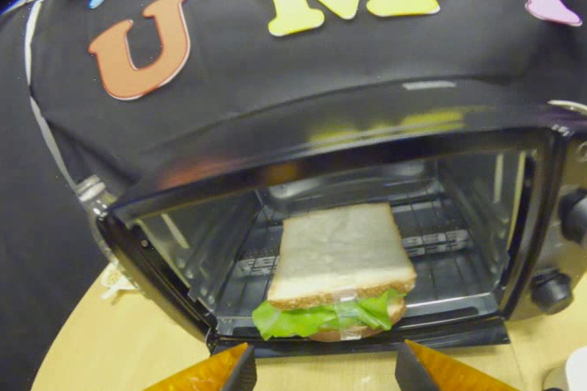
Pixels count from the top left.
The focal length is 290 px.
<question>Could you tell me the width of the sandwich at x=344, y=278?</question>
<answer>11.1 centimeters</answer>
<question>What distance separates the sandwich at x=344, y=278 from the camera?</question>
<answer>21.3 centimeters</answer>
